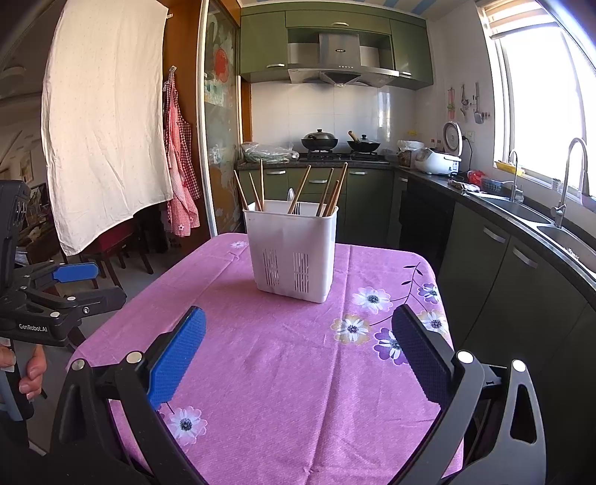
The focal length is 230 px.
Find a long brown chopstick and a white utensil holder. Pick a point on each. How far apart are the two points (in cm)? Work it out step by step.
Long brown chopstick: at (257, 204), depth ≈ 39.0 cm
White utensil holder: at (292, 248), depth ≈ 35.0 cm
Gap in the image plane ≈ 9.7 cm
Depth gap = 39.0 - 35.0 = 4.0 cm
Straight-line distance = sqrt(gap in the image plane^2 + depth gap^2) = sqrt(9.7^2 + 4.0^2) = 10.5 cm
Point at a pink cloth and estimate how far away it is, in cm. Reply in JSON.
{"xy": [297, 406], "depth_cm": 21.8}
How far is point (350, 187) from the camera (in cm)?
177.1
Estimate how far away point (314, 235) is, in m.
0.33
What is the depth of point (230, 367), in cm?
27.0
